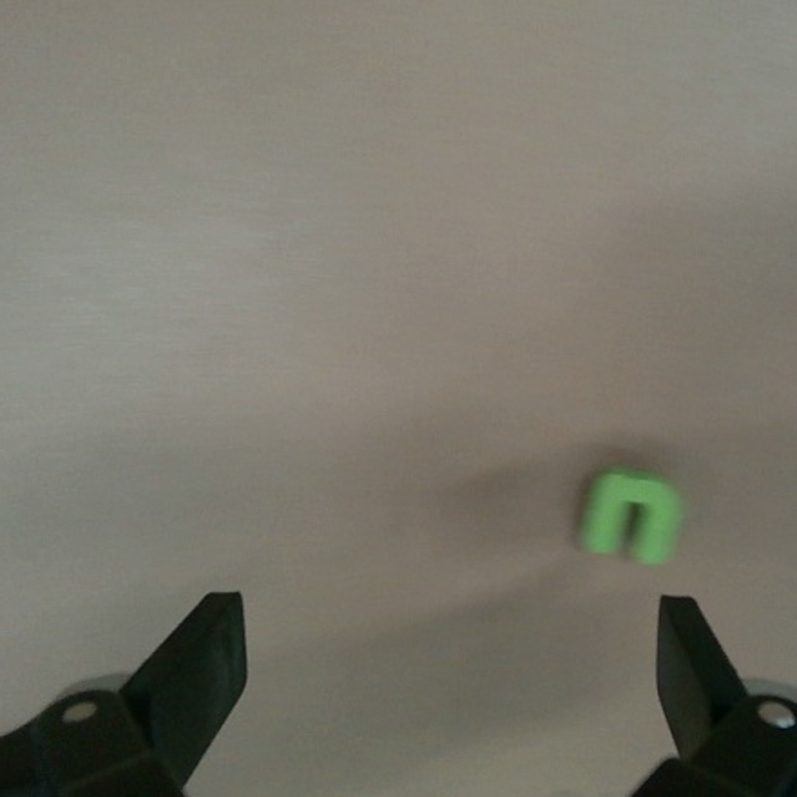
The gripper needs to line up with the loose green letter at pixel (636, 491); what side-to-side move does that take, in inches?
Close to 1.9 inches right.
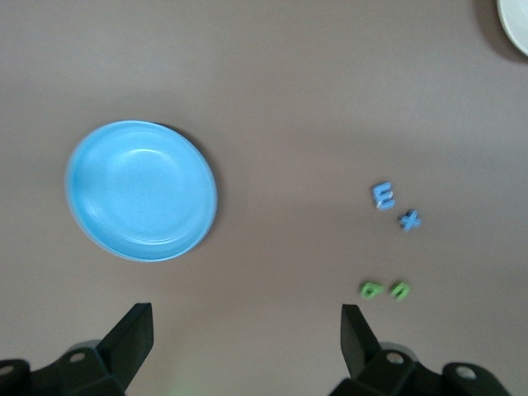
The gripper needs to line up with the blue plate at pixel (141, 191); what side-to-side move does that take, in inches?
Close to 6.6 inches left.
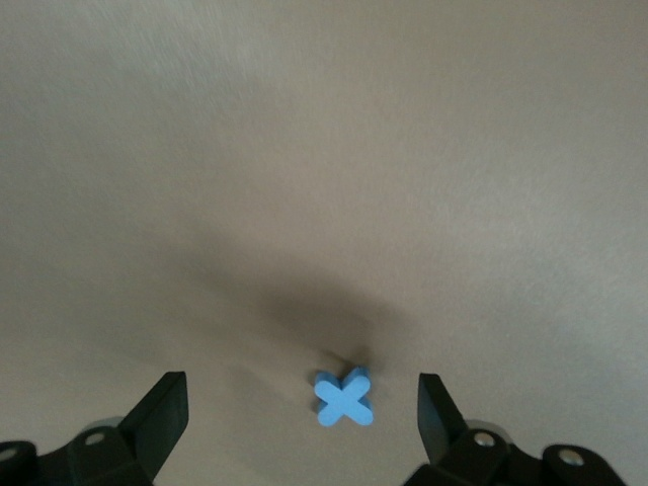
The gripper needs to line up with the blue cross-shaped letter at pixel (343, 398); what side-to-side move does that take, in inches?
Close to 0.7 inches right.
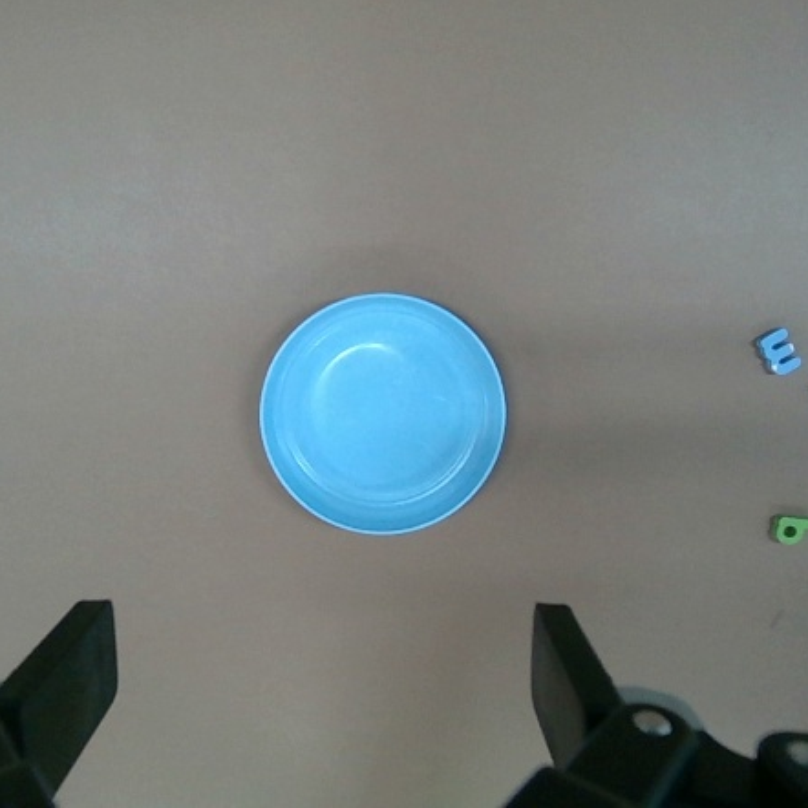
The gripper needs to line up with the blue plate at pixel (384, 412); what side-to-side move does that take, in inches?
Close to 0.9 inches right.
